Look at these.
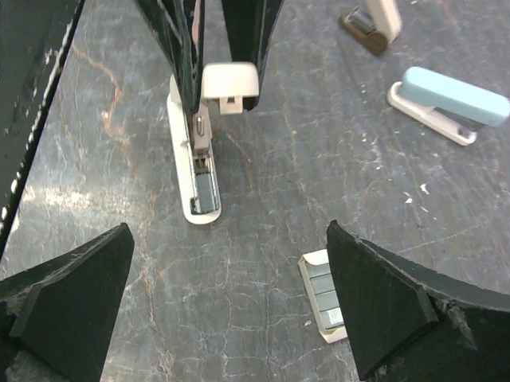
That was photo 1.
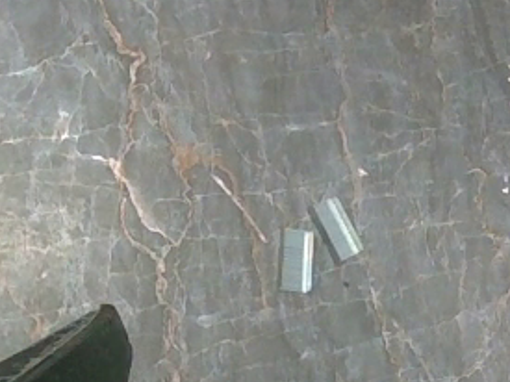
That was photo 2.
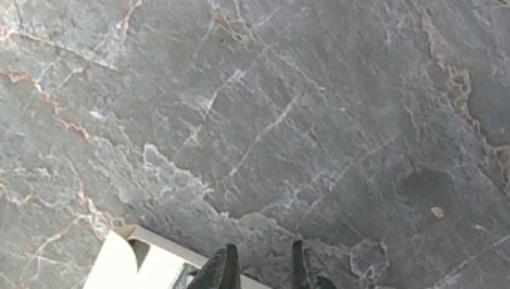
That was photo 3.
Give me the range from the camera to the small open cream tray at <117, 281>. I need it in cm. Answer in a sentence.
Looking through the camera, the small open cream tray at <117, 281> is about 15.3 centimetres away.
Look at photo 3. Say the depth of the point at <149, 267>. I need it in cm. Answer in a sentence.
From the lens, the point at <149, 267> is about 15.8 centimetres away.
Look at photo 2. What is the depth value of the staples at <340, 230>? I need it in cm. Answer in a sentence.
Along the camera's viewing axis, the staples at <340, 230> are 33.4 centimetres out.
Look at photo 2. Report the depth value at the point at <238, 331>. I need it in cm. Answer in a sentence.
The distance between the camera and the point at <238, 331> comes out to 30.9 centimetres.
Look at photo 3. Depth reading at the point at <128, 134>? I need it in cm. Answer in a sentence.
The distance from the camera to the point at <128, 134> is 16.4 centimetres.
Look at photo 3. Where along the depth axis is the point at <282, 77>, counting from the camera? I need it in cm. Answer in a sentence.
The distance between the camera and the point at <282, 77> comes out to 16.2 centimetres.
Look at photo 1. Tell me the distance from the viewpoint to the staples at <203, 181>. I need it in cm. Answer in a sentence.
The scene depth at the staples at <203, 181> is 24.6 centimetres.
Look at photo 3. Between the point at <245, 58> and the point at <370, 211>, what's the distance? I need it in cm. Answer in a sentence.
A string stretched from the point at <245, 58> to the point at <370, 211> would measure 5.1 centimetres.
